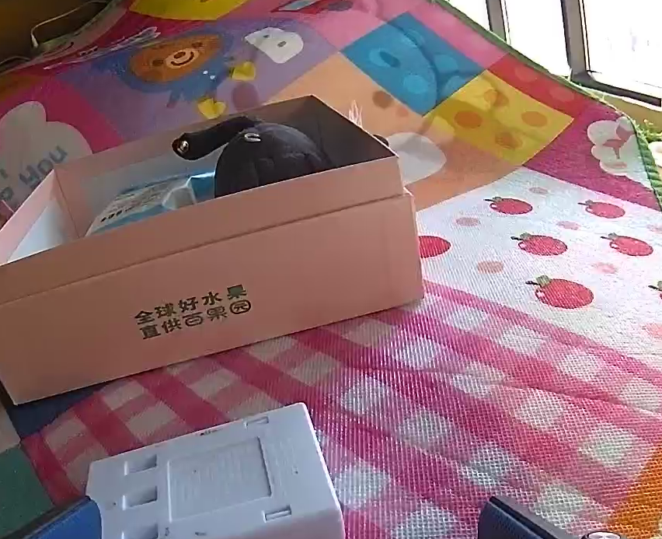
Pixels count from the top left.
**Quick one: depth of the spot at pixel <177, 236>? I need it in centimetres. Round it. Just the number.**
22

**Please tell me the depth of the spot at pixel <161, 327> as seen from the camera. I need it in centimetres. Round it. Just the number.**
23

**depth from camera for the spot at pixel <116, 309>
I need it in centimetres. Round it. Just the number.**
22

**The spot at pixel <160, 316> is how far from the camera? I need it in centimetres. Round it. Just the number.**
23

